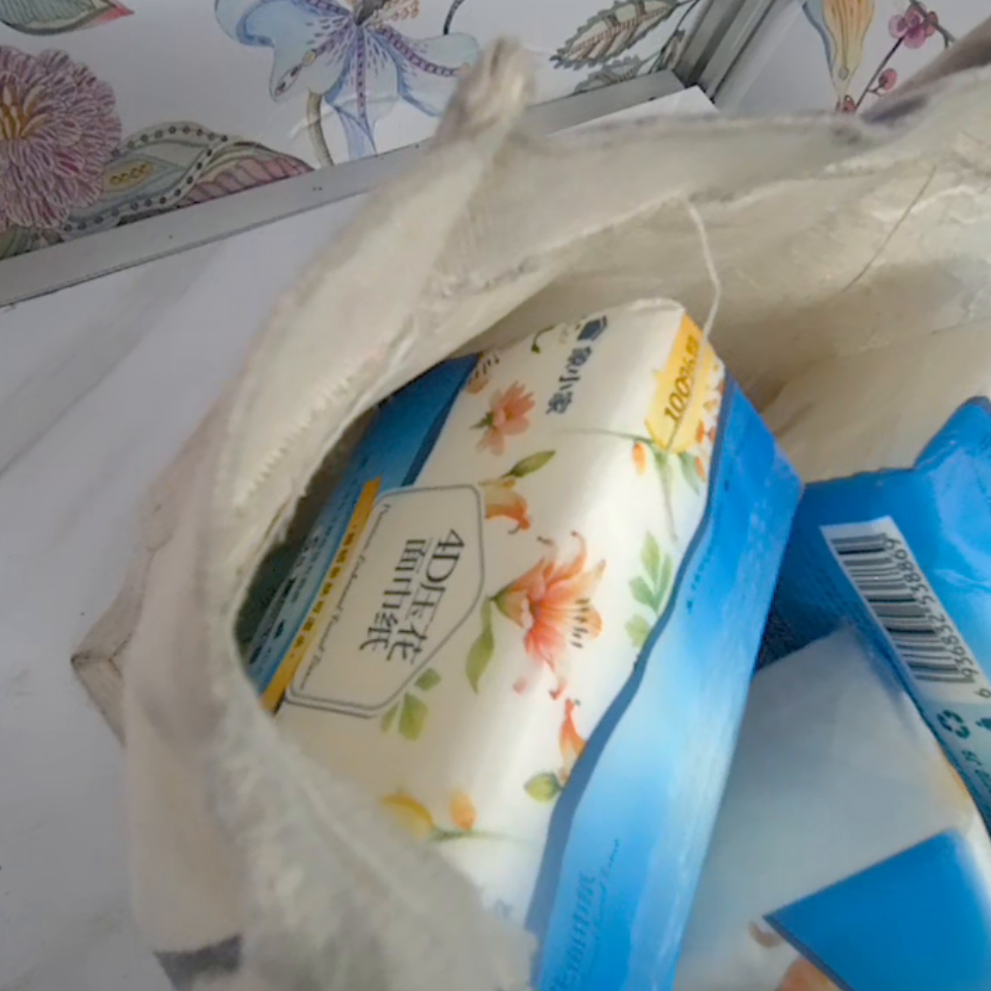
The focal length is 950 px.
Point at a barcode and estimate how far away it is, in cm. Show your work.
Position in the image: (869, 545)
Edge pixels: (855, 524), (956, 694)
Apparent size = √((956 - 855)² + (694 - 524)²) = 198 px
Real size ≈ 4.2 cm
Depth = focal length × real size / apparent size = 950 × 4.2 / 198 = 20.2 cm
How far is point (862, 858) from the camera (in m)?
0.18
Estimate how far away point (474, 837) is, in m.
0.12
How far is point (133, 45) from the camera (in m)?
0.39
